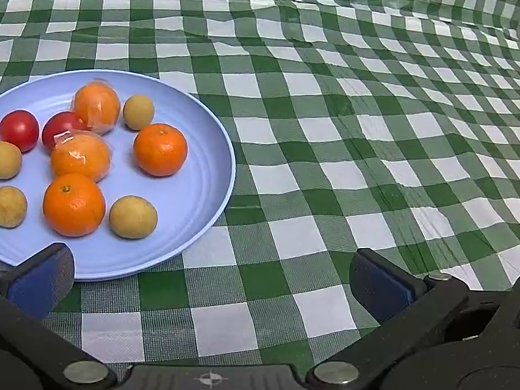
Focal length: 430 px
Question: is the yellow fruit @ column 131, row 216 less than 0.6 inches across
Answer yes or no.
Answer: No

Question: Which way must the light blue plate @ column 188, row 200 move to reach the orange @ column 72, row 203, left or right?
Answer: Left

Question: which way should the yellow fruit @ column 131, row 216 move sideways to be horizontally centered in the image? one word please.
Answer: Right

